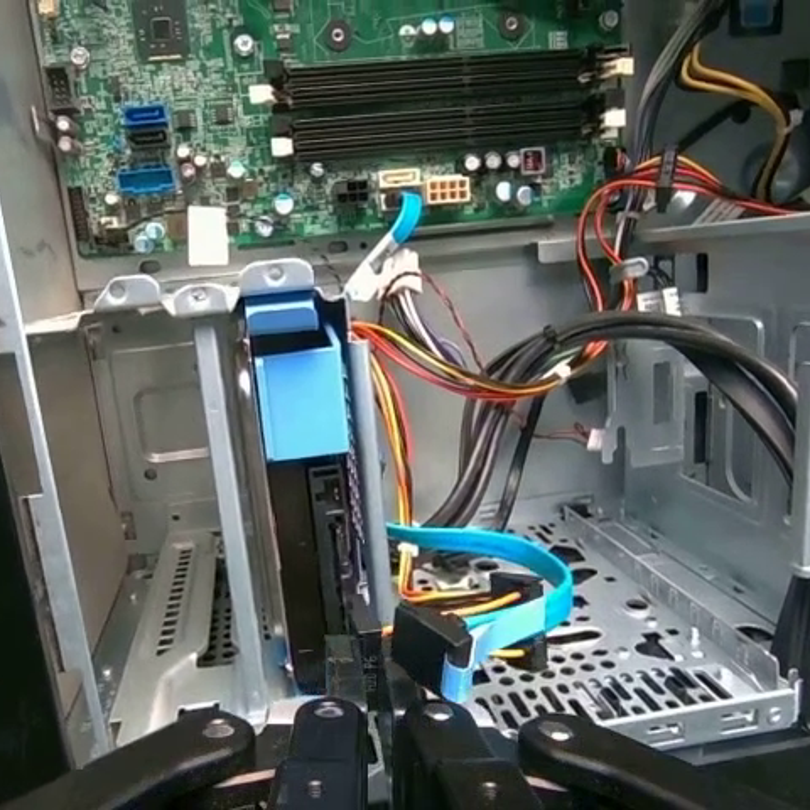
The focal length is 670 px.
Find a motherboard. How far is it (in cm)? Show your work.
Pixel: (291, 117)
Opposite edges: (51, 128), (616, 128)
Span in pixels = 616 − 51 = 565 px
Actual span ≈ 23.6 cm
Distance from the camera = focal length × actual span / span in pixels = 670 × 23.6 / 565 = 28.0 cm
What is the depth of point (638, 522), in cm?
33.0
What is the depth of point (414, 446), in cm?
33.4
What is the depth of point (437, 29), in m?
0.282
